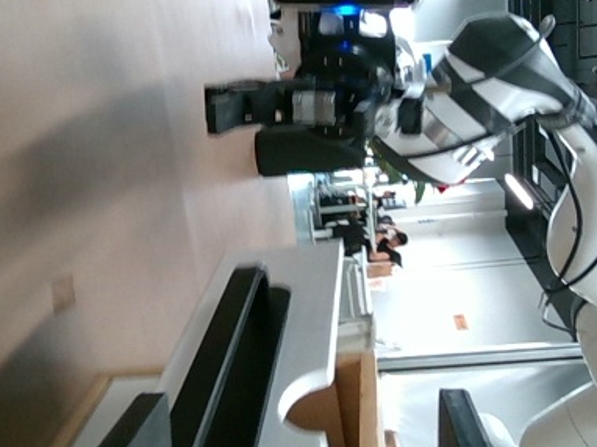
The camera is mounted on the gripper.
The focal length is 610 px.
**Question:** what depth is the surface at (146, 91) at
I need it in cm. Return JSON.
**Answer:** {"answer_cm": 60.4}

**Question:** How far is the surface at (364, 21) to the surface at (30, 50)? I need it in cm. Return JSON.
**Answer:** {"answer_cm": 24.6}

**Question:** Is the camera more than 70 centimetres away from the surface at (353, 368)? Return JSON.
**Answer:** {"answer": false}

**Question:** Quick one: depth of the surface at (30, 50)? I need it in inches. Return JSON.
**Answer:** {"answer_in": 16.0}

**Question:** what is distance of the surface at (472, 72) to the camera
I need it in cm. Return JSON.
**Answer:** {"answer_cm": 51.9}

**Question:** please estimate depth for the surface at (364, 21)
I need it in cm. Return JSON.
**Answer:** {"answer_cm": 47.7}

